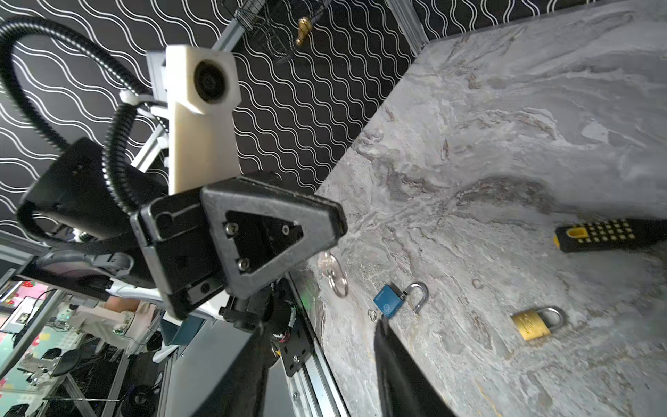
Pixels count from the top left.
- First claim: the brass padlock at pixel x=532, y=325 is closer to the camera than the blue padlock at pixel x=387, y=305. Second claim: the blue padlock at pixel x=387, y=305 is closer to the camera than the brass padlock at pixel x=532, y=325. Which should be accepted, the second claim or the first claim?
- The first claim
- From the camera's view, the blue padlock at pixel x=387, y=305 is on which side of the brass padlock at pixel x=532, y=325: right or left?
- Left
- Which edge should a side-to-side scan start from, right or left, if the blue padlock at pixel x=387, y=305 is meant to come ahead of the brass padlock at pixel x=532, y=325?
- Left
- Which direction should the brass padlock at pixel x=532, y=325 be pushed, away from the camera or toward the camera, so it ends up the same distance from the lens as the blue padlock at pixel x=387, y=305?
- Away from the camera
